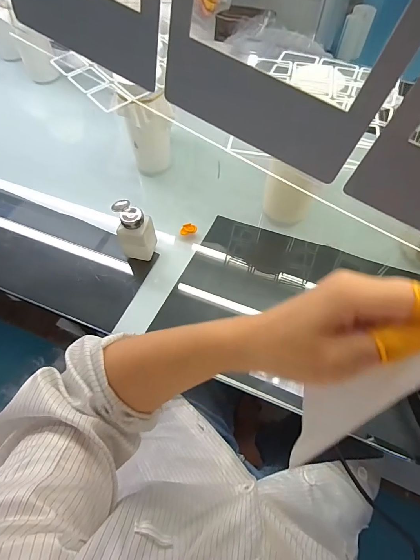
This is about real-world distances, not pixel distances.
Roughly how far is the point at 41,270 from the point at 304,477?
55.6 centimetres

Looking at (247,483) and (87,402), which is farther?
(247,483)

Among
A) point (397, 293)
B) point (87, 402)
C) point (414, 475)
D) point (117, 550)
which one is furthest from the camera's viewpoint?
point (414, 475)

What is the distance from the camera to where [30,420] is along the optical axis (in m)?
0.269

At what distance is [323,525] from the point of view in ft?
1.371

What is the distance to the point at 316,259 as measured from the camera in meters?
0.889

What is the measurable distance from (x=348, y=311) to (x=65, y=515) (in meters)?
0.227

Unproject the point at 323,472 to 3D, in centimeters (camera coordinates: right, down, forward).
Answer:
(17.2, 29.4, 47.5)

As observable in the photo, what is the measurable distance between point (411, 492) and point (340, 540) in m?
0.190

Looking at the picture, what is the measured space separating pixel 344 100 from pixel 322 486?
61.3cm

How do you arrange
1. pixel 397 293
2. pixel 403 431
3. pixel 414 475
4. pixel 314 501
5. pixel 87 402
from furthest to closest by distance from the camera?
pixel 414 475 > pixel 403 431 > pixel 314 501 > pixel 87 402 > pixel 397 293

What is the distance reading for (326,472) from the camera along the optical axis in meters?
0.478

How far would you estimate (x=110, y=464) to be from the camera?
0.860 feet

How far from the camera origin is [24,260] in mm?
571

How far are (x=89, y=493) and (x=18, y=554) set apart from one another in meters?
0.067

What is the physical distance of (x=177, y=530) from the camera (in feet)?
0.823

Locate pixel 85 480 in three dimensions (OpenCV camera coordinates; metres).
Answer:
(-0.095, 0.154, 0.238)

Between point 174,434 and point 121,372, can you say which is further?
point 174,434

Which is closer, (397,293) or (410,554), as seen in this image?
(397,293)

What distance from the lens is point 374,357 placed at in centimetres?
16.8

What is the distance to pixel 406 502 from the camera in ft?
1.742

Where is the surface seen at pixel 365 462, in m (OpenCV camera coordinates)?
(0.269, 0.316, 0.540)

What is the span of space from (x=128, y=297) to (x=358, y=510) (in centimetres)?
51.1
